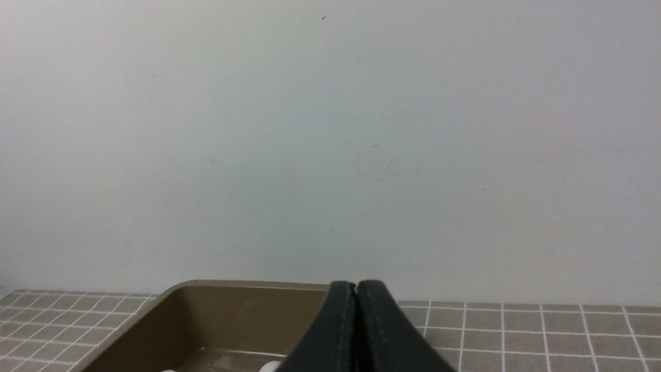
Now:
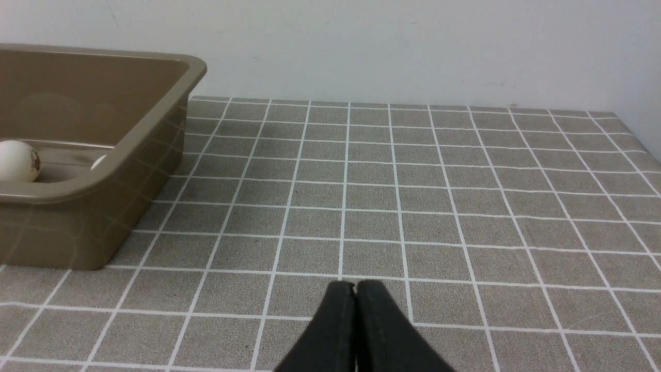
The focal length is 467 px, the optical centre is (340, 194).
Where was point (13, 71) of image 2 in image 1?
[245, 301]
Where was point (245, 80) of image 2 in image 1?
[408, 287]
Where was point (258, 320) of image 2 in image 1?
out of view
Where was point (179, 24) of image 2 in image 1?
[356, 249]
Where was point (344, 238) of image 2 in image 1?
out of view
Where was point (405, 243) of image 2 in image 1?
out of view
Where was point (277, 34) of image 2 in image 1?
[433, 253]
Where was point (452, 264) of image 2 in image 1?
out of view
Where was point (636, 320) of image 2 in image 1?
out of view
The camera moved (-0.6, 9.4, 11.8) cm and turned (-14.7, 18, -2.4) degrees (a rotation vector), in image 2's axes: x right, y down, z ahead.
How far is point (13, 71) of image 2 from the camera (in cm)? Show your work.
Same point in image 1: (245, 301)
Lens distortion: small
With the camera's turn undone = (245, 301) rotated by (14.7, -18, 2.4) degrees = (78, 176)
Disparity in y = 176 - 71 = 105 px
Pixels from centre = 176 - 194 = -18 px
Depth = (focal length · move down - pixels from centre · move ahead) / disparity = (467 · 9.4 - (-18) · 11.8) / 105 = (4389.8 - (-212.4)) / 105 = 4602.2 / 105 = 43.8 cm
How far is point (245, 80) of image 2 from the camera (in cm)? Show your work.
Same point in image 1: (408, 287)
Lens distortion: small
With the camera's turn undone = (408, 287) rotated by (14.7, -18, 2.4) degrees = (258, 165)
Disparity in y = 165 - 80 = 85 px
Pixels from centre = 165 - 194 = -29 px
Depth = (focal length · move down - pixels from centre · move ahead) / disparity = (467 · 9.4 - (-29) · 11.8) / 85 = (4389.8 - (-342.2)) / 85 = 4732 / 85 = 55.7 cm
